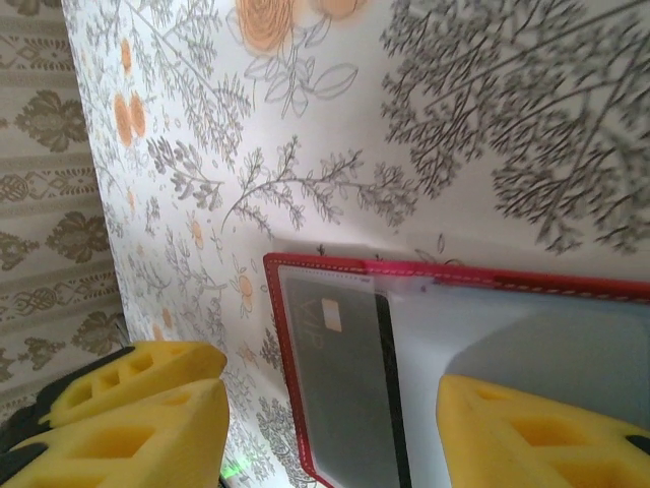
20 centimetres: is the spot at pixel (164, 163) farther than that from the camera? Return a boolean. True
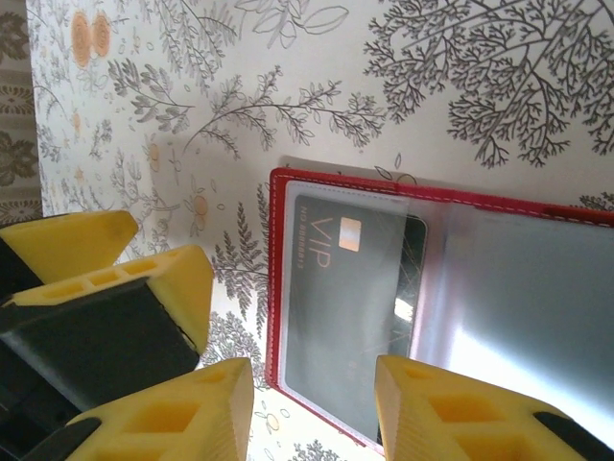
9 centimetres: is the spot at pixel (366, 224) farther than that from the camera? Return a boolean. True
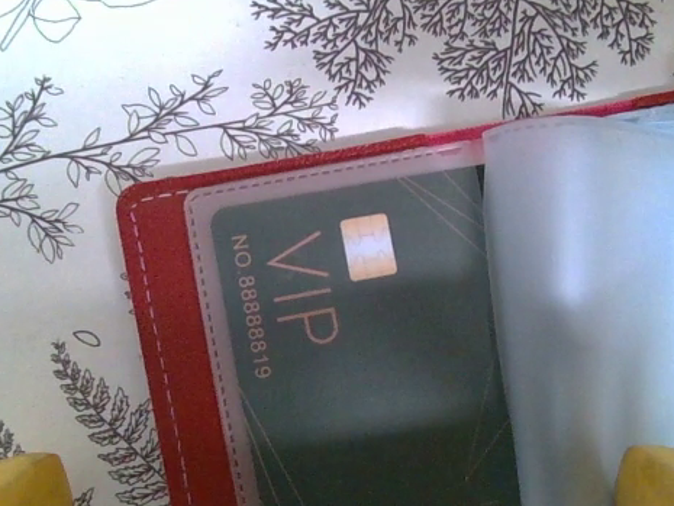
20 centimetres: is the spot at pixel (429, 287) farther than that from the camera? Return a boolean. False
